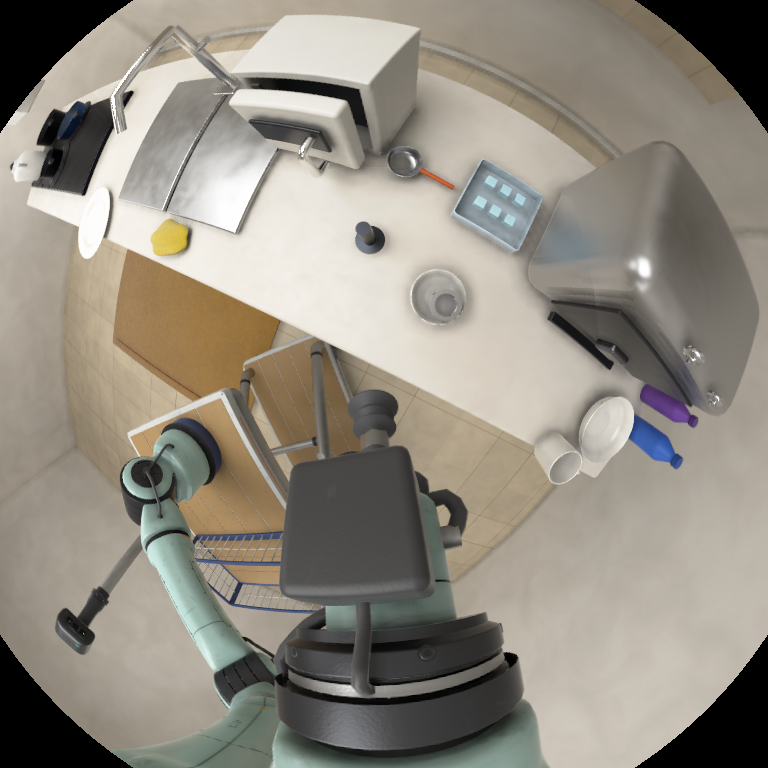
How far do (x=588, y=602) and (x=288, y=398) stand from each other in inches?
81.16

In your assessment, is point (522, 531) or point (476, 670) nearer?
point (476, 670)

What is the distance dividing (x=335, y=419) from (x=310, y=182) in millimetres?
1172

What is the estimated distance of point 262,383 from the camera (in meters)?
1.388

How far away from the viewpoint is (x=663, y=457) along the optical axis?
0.387 m

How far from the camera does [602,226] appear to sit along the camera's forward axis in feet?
0.765

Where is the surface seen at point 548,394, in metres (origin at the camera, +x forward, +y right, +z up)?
(0.543, 0.367, -0.023)

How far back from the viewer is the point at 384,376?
149.7 cm

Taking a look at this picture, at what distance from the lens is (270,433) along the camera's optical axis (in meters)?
1.668

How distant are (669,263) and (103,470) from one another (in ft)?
15.062

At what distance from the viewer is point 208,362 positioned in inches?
59.74

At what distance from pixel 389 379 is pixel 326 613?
4.739ft

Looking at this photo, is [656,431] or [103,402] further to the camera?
[103,402]

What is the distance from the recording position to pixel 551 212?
416 mm

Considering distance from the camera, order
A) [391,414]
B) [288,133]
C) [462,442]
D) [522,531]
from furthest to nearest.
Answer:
[522,531], [462,442], [288,133], [391,414]

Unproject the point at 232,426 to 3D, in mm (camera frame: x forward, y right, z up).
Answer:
(535, -330, -92)

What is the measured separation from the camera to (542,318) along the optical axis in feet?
1.612

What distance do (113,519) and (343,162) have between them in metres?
4.010

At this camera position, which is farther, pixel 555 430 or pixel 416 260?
pixel 555 430

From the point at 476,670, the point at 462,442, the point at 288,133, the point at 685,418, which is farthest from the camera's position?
the point at 462,442

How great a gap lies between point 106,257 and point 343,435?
2.515 metres

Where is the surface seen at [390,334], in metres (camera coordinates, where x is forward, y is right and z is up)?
(0.525, 0.012, 0.095)

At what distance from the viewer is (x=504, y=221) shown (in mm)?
392
